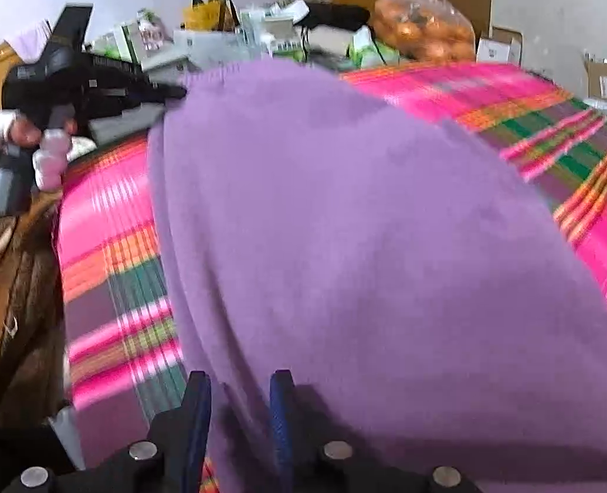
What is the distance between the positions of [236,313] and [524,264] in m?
0.136

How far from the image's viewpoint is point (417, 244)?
0.516 ft

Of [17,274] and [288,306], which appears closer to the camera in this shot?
[288,306]

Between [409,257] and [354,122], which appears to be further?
[354,122]

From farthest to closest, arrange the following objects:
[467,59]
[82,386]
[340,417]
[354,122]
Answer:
[467,59]
[354,122]
[82,386]
[340,417]

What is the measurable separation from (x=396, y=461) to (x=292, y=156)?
0.167 m

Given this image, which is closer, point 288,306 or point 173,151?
point 288,306

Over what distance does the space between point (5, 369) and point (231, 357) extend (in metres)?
0.454

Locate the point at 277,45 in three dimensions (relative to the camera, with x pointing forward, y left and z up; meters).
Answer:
(0.772, 0.044, 0.487)

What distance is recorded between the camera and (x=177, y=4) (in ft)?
4.206

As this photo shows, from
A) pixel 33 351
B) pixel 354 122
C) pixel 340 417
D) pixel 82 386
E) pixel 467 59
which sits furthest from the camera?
pixel 467 59

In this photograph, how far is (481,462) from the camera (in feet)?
0.333

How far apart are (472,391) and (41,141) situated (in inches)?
13.42

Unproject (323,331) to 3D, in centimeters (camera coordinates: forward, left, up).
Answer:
(13.8, -0.8, -3.3)

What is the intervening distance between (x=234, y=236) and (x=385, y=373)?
98 millimetres

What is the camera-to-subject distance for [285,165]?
20.4 centimetres

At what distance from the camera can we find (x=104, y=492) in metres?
0.051

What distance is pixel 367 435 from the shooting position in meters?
0.111

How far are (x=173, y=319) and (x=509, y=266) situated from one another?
0.539ft

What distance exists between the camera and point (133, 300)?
17.7 cm

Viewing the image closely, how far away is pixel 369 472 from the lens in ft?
0.217

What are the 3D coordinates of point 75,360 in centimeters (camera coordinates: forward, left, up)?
(15.0, 11.5, -5.7)

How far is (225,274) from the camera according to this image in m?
0.164
